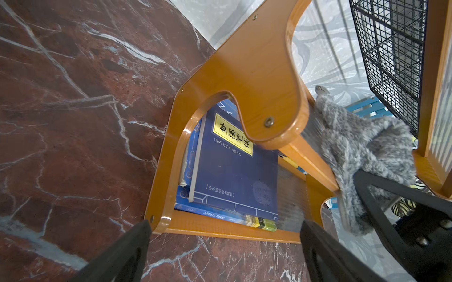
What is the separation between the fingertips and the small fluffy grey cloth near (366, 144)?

18.2 cm.

